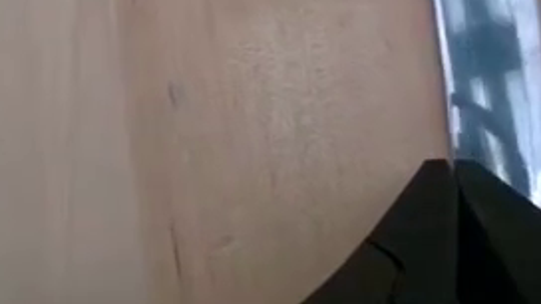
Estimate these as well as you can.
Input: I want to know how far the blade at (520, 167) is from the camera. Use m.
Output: 0.105
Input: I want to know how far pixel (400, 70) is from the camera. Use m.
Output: 0.113
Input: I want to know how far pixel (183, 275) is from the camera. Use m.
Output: 0.111
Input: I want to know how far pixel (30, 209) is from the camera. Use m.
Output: 0.113
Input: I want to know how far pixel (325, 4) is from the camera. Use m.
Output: 0.115
